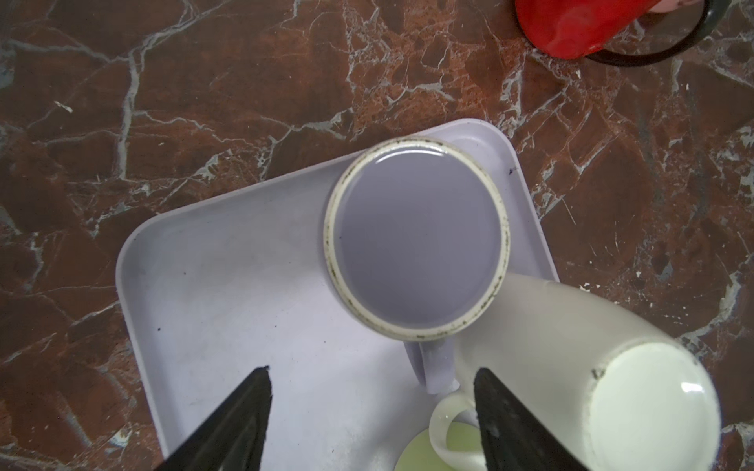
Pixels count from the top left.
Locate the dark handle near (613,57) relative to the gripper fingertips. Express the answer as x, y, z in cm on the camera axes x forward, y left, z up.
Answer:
(9.5, -17.1, 16.9)
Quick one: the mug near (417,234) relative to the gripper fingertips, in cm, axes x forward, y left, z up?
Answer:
(0.9, -1.7, 5.1)
